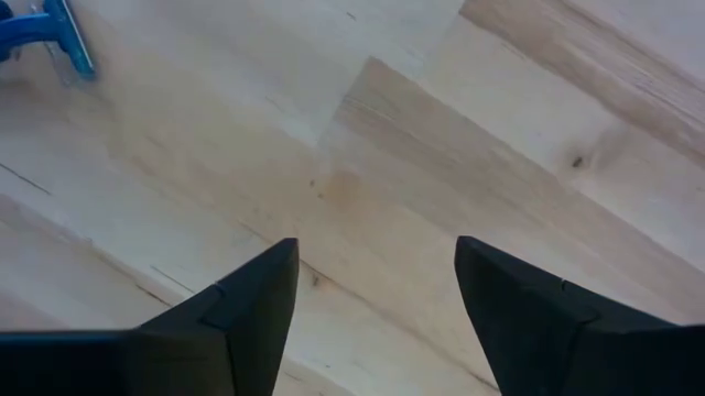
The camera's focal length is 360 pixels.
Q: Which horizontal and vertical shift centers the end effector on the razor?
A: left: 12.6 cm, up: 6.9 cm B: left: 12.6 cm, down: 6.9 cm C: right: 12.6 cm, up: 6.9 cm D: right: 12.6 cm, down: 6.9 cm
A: A
